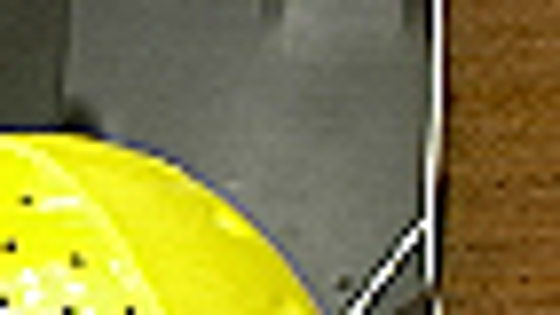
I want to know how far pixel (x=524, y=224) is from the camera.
About 69.5 centimeters from the camera.
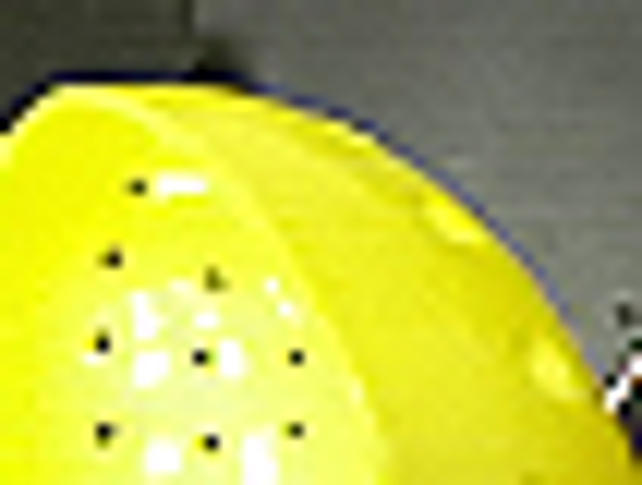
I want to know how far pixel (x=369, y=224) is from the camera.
About 14.4 centimeters from the camera.
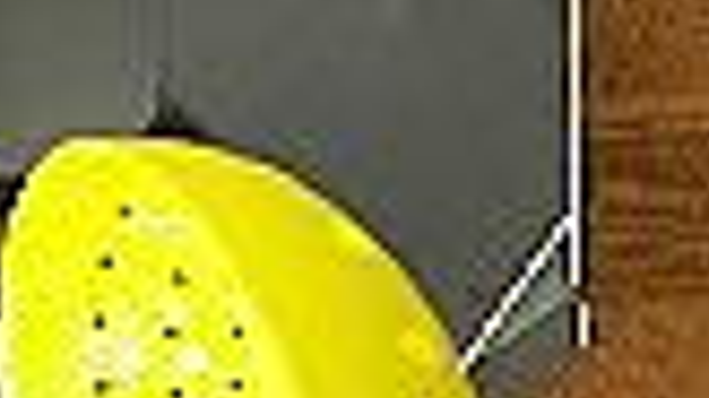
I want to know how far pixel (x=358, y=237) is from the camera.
About 16.0 centimeters from the camera.
